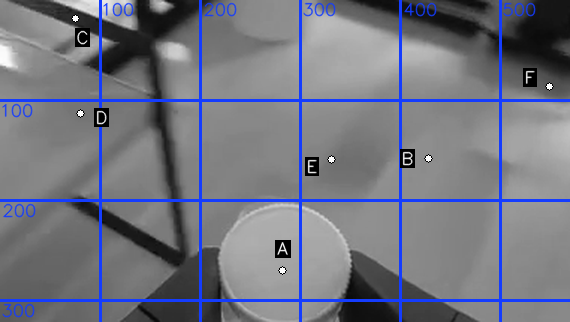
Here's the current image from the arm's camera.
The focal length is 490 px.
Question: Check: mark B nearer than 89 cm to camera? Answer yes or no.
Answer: yes

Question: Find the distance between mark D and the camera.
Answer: Looks like 23.1 cm.

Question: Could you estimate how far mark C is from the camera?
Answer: About 23.2 cm.

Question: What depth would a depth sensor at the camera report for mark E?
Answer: It's roughly 43.3 cm from the lens.

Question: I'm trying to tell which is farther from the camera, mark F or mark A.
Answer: Mark F, by depth.

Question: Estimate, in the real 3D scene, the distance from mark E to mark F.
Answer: They're about 26.3 cm apart.

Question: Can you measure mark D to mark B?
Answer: It comes to 31.1 cm.

